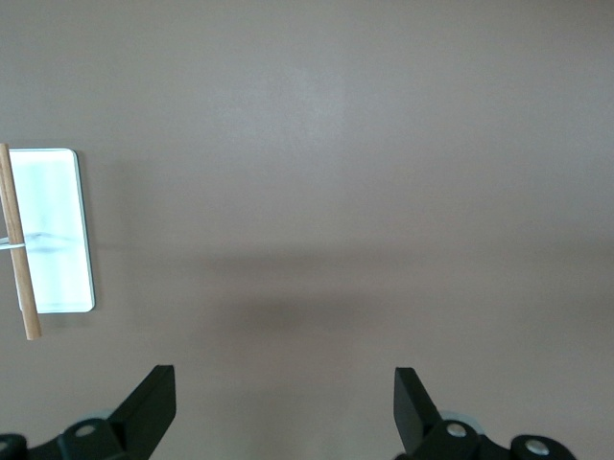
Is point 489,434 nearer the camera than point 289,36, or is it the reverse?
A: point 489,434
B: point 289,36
B
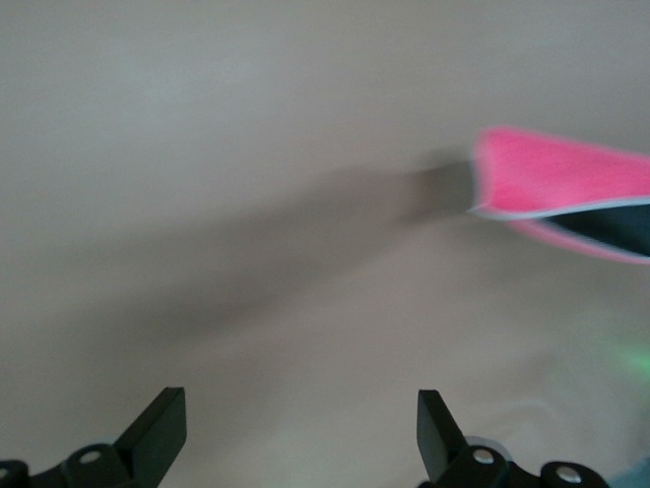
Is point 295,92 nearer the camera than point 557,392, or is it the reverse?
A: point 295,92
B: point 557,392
A
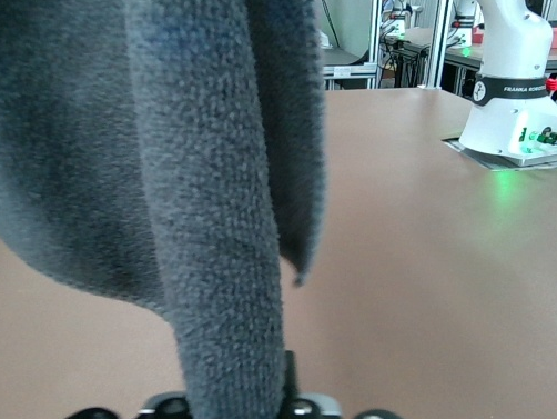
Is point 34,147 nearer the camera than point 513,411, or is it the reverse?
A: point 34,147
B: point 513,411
A
